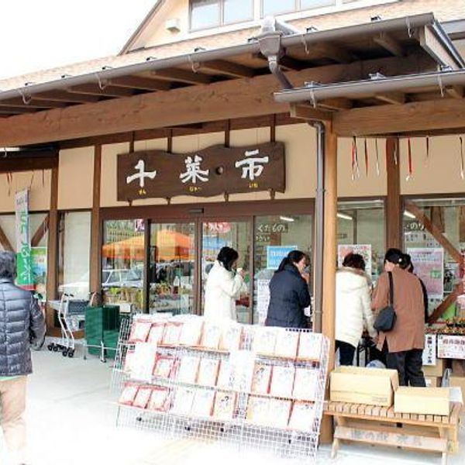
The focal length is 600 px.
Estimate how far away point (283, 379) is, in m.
5.137
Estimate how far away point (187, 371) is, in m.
5.520
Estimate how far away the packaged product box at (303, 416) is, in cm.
496.5
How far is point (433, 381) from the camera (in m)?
6.730
